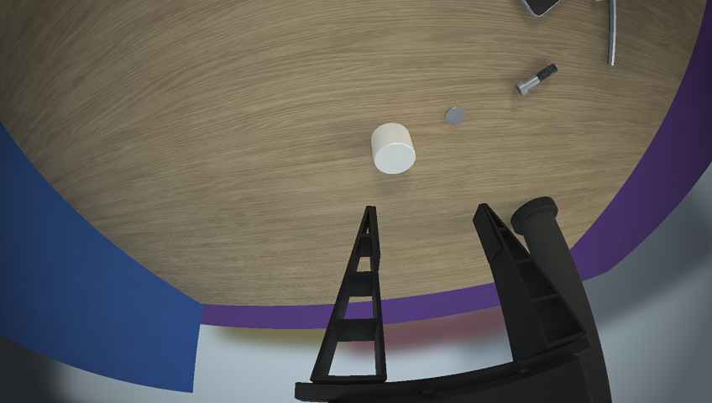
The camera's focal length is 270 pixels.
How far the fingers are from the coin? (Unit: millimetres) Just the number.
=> 163
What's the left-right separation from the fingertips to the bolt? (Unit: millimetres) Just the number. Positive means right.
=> 140
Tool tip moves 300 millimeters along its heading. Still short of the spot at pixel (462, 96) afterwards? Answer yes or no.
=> no
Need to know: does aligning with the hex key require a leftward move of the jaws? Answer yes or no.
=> no
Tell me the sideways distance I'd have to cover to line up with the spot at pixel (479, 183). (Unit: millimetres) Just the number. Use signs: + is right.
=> 132
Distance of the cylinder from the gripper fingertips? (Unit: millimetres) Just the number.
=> 123
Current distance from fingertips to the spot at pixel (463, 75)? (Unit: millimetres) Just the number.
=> 161
